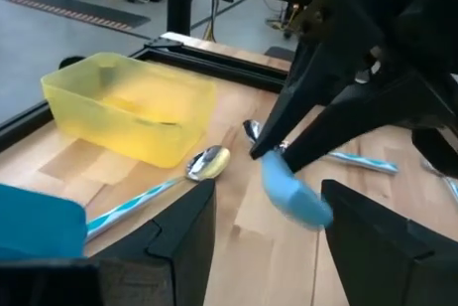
(1) Is the spoon at (208,163)'s pixel column index in the image lower than the light-blue handle at (120,213)'s?
[1] yes
[2] no
Solution: [2] no
(2) If the spoon at (208,163) started tipping sideways toward the light-blue handle at (120,213), which side of the spoon at (208,163), right or left as the camera sees it, would need a brace?
[1] right
[2] left
Solution: [2] left
(3) From which side should air be blown at the yellow bin at (140,106) to move it toward the photo's middle, left or right?
[1] right
[2] left
Solution: [2] left
